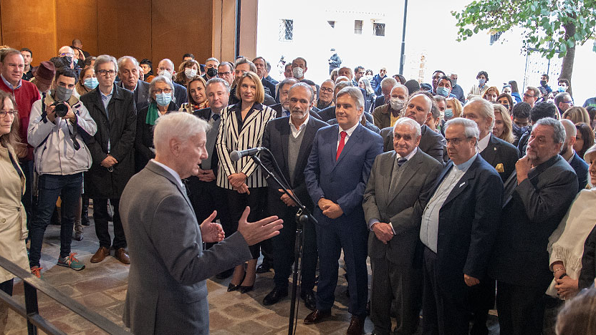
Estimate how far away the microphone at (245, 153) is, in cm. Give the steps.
Opposite edges: (229, 155), (265, 149)
Physical size across the line of sight ≈ 19.0 cm
Size in pixels = √((265 − 229)² + (155 − 149)²) = 36 px
Focal length ≈ 540 px
Depth = focal length × physical size / size in pixels = 540 × 19.0 / 36 = 285.0 cm
